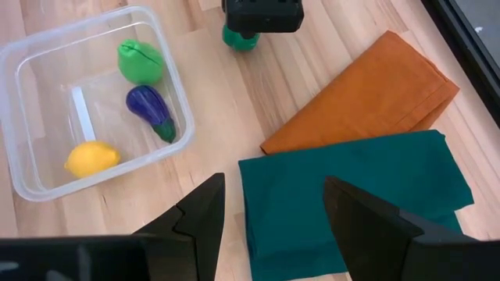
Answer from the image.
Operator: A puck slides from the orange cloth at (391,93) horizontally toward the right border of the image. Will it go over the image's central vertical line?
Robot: No.
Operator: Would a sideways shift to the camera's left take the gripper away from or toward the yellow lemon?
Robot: Toward.
